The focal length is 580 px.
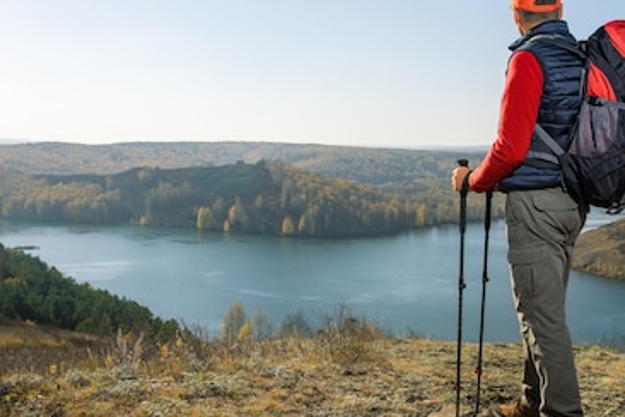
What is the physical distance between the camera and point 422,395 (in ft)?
16.9

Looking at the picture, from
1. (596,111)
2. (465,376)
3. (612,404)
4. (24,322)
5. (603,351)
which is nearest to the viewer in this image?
(596,111)

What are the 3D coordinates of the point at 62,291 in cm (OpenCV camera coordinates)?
(-2277, 739, 5825)

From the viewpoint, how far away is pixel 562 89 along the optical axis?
3.24m

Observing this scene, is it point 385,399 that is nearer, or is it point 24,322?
point 385,399

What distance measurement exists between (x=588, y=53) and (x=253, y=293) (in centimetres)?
6875

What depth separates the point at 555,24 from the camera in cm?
337

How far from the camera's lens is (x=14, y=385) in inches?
214

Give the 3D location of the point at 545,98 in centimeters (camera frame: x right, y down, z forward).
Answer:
(139, -65, 329)

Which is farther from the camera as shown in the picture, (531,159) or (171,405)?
(171,405)

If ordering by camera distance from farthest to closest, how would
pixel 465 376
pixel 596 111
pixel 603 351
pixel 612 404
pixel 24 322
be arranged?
pixel 24 322 > pixel 603 351 > pixel 465 376 > pixel 612 404 > pixel 596 111

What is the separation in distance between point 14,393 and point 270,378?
2.09 m

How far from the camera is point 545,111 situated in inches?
130

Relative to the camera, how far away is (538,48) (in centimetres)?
328

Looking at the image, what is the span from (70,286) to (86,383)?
6045cm

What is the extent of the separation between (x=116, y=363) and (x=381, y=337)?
3.52 metres

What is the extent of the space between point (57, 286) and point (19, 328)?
9720 millimetres

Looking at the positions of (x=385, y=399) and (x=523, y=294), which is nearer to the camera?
(x=523, y=294)

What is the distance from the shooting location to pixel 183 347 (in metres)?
7.24

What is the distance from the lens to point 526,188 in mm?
3436

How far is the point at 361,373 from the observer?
235 inches

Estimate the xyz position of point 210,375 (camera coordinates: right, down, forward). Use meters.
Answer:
(-0.93, 1.56, 5.90)

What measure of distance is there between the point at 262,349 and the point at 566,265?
4542mm
